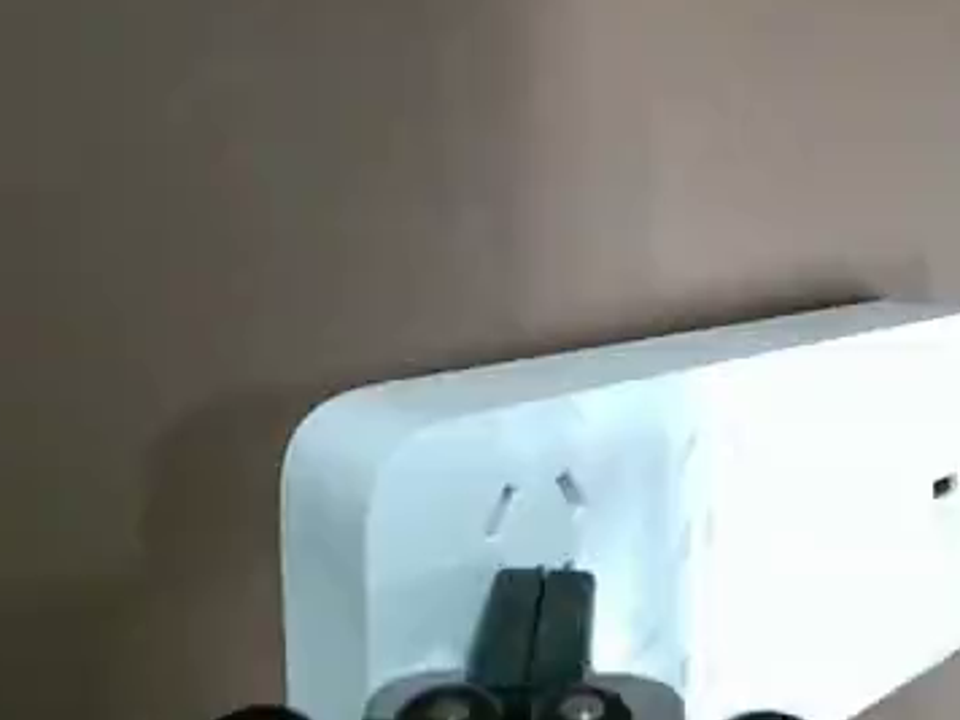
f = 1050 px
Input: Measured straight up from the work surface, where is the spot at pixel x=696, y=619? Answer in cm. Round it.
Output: Measured up from the work surface, the spot at pixel x=696, y=619 is at 3cm.
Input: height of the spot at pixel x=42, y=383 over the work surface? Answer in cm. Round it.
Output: The spot at pixel x=42, y=383 is 0cm above the work surface.
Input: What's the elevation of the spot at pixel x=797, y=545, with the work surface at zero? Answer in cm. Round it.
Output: Relative to the work surface, the height of the spot at pixel x=797, y=545 is 3cm.
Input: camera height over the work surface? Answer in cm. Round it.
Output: The camera is 15cm above the work surface.
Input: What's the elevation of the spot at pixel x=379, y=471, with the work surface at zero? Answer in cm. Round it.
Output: The spot at pixel x=379, y=471 is 2cm above the work surface.
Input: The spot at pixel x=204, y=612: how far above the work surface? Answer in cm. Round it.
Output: The spot at pixel x=204, y=612 is 0cm above the work surface.
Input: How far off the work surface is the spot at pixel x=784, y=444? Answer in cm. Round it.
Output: Measured up from the work surface, the spot at pixel x=784, y=444 is at 3cm.
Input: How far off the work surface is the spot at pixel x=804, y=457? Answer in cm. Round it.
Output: Relative to the work surface, the height of the spot at pixel x=804, y=457 is 3cm.
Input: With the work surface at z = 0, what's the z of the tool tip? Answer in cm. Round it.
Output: The fingertips are 3cm off the work surface.
